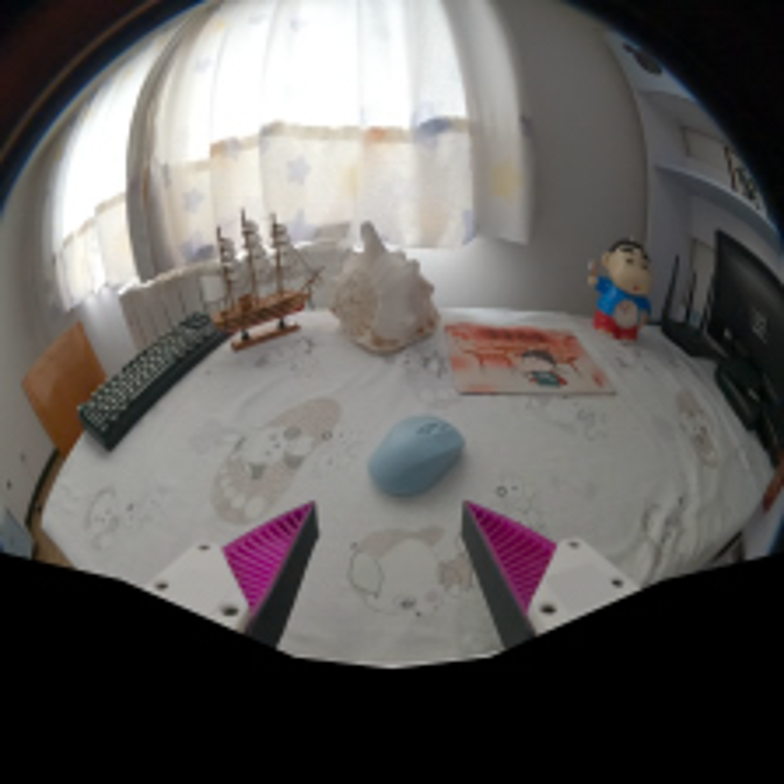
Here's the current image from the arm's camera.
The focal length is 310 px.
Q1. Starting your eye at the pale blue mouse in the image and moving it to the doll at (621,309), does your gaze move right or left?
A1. right

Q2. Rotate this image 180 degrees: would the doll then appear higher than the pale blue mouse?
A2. no

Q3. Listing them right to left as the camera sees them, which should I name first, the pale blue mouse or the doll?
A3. the doll

